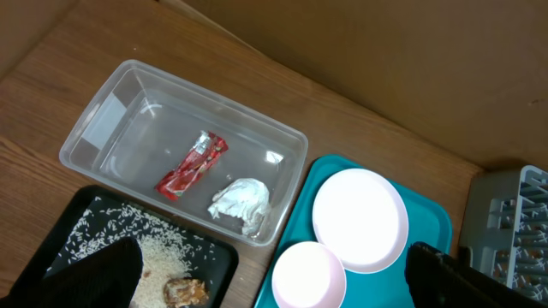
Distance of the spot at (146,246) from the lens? That's 44.7 cm.
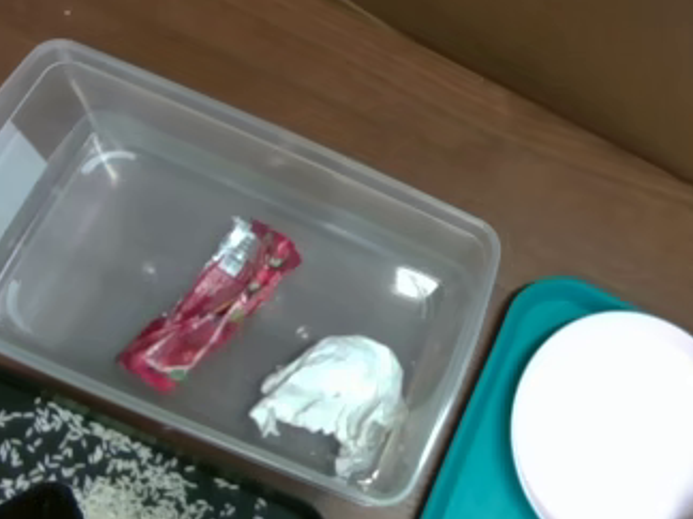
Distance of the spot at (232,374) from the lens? That's 49.4 cm.
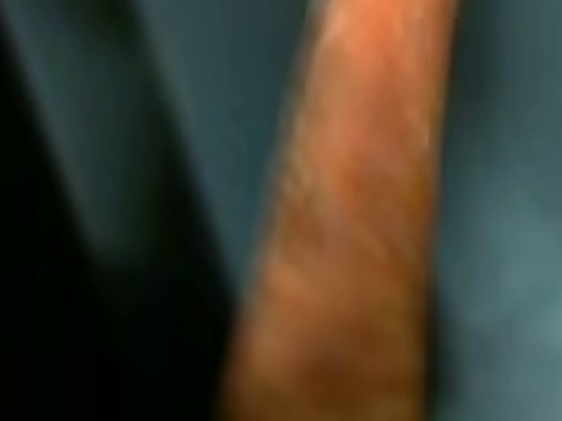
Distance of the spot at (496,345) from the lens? That's 12.5 cm.
